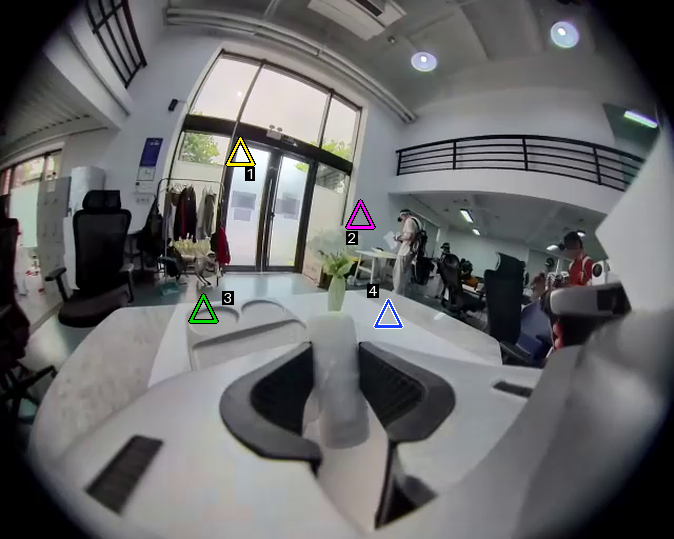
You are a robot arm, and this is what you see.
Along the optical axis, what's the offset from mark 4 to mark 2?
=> Roughly 3.24 m.
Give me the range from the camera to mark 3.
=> Roughly 0.26 m.
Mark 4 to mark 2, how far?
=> Roughly 3.60 m.
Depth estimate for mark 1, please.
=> Roughly 2.21 m.
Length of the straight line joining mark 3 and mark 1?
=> Roughly 3.24 m.
